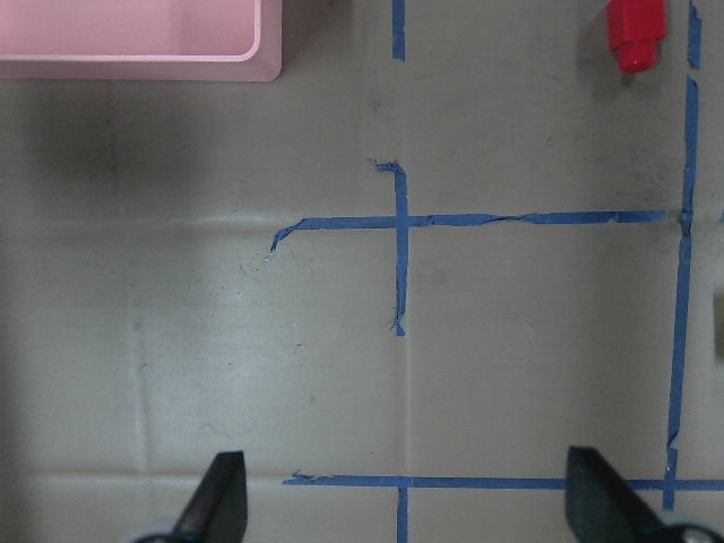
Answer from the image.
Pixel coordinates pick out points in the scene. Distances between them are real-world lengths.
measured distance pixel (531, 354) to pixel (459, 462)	0.12 m
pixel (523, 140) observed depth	0.44 m
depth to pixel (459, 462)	0.48 m
